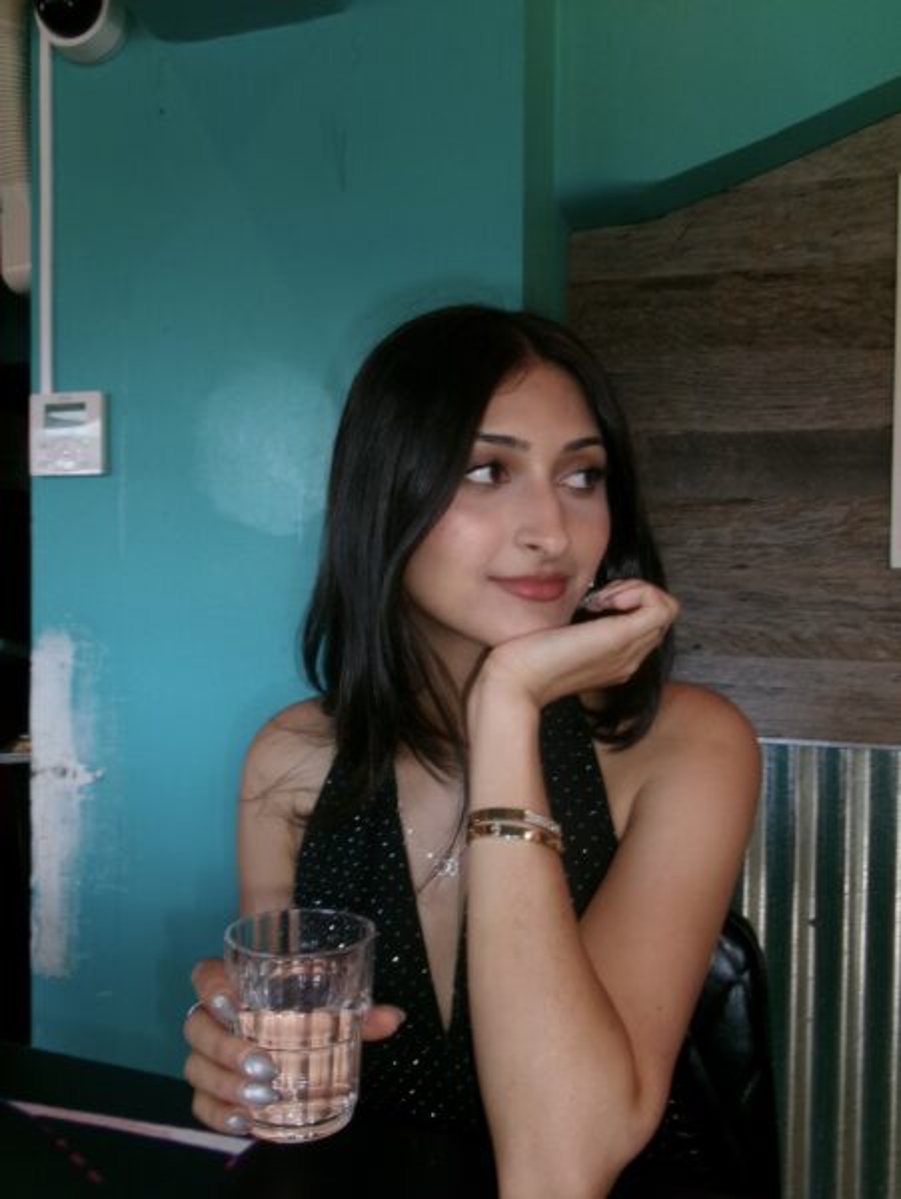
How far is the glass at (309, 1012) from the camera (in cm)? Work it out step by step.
Edge pixels: (296, 908), (296, 1144)
Physical size ≈ 13.1 cm
Size in pixels = 1144 - 908 = 236 px
Focal length ≈ 970 px
Distance from the camera = focal length × physical size / size in pixels = 970 × 13.1 / 236 = 53.8 cm
